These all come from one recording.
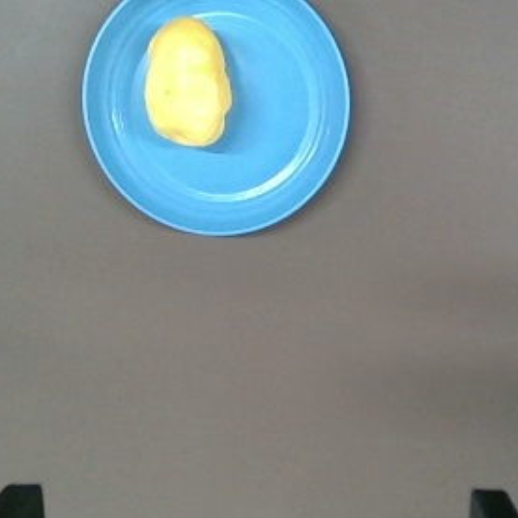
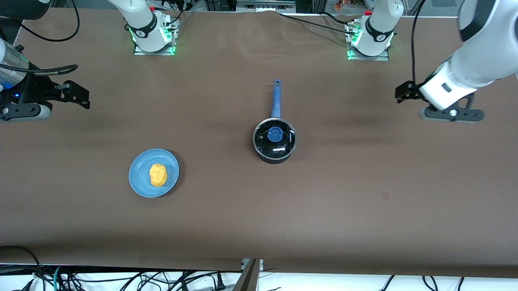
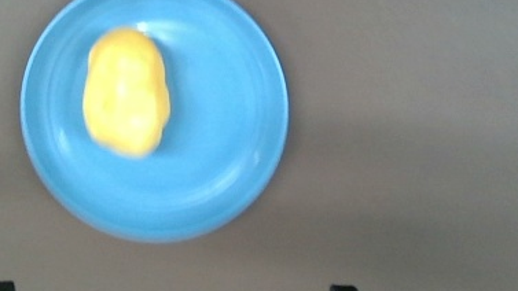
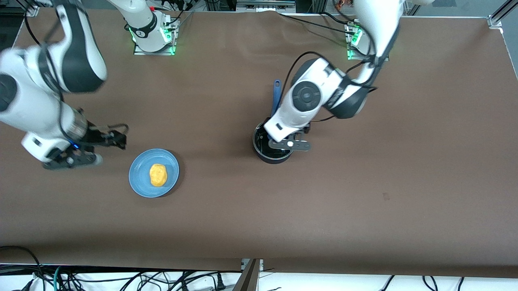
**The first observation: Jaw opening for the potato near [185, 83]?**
My estimate is 5.9 centimeters.

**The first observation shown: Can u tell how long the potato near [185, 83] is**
8.9 centimeters, roughly.

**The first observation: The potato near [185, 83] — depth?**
The potato near [185, 83] sits about 51.0 centimeters away.

